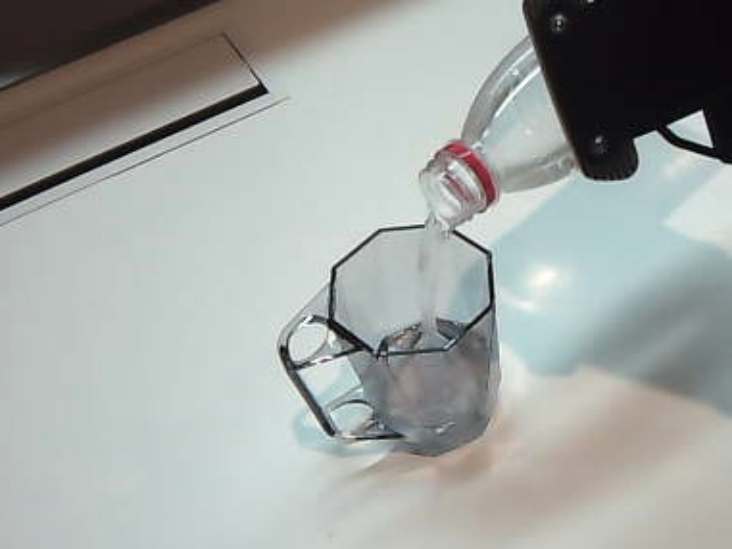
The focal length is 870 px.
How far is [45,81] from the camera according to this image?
74.2 cm

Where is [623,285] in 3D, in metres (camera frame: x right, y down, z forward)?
(0.152, 0.006, 0.506)

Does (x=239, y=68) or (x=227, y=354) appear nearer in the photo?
(x=227, y=354)

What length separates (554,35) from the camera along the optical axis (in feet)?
1.02

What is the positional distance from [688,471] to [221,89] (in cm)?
45.4

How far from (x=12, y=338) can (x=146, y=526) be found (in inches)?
6.85

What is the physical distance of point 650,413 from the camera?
1.473 ft

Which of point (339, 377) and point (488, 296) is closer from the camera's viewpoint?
point (488, 296)

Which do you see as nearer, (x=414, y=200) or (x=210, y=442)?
(x=210, y=442)

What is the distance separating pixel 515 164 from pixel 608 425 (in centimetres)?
17.0

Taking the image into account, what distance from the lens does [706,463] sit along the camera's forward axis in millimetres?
425

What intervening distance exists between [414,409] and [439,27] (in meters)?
0.38

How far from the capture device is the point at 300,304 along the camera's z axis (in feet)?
1.78

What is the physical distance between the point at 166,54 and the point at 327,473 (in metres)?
0.41

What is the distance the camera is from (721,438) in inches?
16.98

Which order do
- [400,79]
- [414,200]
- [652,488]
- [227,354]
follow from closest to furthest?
1. [652,488]
2. [227,354]
3. [414,200]
4. [400,79]

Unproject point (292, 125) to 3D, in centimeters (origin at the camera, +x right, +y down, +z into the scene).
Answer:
(-5.2, -10.8, 65.4)

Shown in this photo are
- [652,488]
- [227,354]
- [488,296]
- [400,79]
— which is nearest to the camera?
[488,296]

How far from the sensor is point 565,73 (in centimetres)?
31.6

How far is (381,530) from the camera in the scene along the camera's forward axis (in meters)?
0.44

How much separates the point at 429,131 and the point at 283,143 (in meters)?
0.11

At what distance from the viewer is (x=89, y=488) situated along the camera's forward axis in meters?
0.49

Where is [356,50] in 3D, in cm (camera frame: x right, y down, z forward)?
(-0.6, -17.3, 69.8)
